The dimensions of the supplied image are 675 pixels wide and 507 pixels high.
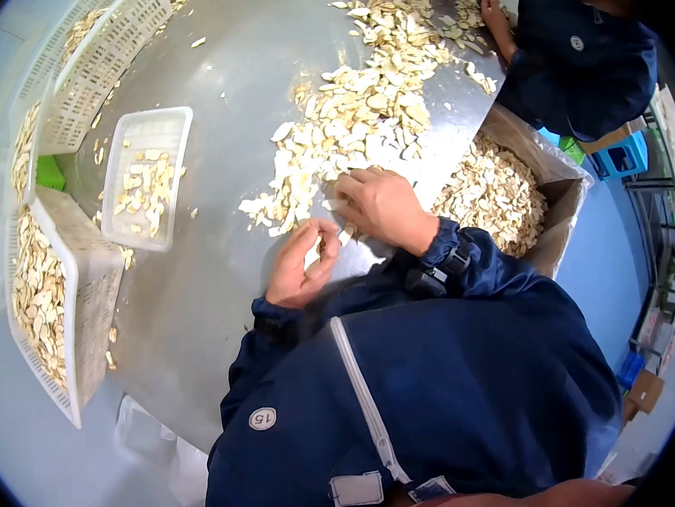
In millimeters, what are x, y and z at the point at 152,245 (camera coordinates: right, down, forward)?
(-342, -11, 393)

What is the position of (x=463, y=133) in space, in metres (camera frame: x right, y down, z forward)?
(0.228, -0.209, 0.387)

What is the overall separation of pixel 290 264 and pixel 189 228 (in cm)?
20.9

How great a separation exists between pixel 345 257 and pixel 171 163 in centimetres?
35.2

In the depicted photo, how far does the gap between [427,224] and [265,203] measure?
0.25 metres

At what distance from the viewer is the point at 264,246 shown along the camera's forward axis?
1.329 feet

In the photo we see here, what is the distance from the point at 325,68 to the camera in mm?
370

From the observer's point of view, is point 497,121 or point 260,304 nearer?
point 260,304

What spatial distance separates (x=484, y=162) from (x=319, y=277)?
0.58 metres

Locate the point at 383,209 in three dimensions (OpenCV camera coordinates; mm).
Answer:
(57, -54, 314)

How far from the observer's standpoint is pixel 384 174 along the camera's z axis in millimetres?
340

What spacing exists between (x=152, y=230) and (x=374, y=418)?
0.45 m

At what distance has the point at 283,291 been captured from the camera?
364 mm

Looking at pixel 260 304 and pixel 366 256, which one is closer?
pixel 260 304

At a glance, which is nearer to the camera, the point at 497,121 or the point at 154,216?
the point at 154,216

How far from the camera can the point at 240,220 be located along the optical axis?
400 millimetres

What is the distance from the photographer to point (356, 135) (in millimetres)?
380

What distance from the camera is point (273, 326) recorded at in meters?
0.36

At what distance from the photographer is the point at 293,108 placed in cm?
38.2

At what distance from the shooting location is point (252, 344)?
36.0 cm

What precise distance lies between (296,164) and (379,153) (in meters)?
0.13
